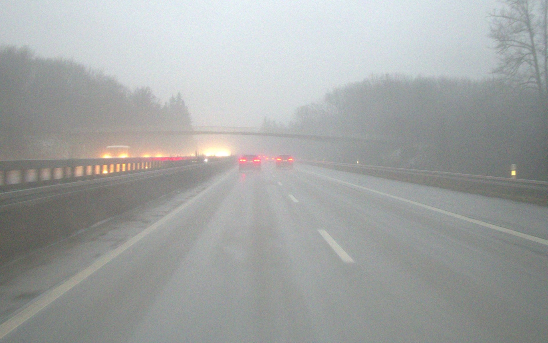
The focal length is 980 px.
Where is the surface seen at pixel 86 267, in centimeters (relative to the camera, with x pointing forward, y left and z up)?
(1275, 242, -129)

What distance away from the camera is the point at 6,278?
11543 mm

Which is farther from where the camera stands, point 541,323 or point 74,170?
point 74,170

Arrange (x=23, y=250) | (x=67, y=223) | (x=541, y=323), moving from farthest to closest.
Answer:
1. (x=67, y=223)
2. (x=23, y=250)
3. (x=541, y=323)

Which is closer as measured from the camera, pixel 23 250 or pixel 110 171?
pixel 23 250

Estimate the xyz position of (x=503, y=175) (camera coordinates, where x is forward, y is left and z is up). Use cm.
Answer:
(3675, -869, -29)

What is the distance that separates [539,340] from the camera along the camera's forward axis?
819 cm

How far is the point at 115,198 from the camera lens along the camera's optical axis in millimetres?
22455

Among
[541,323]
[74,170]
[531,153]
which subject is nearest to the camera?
[541,323]

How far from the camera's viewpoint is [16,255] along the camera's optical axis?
41.3 ft

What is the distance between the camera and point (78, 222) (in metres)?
16.3

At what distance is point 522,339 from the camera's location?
827 centimetres

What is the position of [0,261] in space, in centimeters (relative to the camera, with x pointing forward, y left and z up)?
(1151, 319, -109)

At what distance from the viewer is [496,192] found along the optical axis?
37000 millimetres

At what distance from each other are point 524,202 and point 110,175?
16.6m

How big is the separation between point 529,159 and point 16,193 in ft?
78.3

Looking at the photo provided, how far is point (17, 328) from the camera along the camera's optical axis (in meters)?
8.47

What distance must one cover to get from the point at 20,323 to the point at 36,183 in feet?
33.8

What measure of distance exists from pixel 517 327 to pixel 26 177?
12.0m

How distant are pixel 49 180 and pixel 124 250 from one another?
5.42 meters

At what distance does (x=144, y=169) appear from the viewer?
35.9 metres

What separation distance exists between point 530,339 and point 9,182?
1137 centimetres

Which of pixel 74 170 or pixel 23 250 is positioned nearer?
pixel 23 250
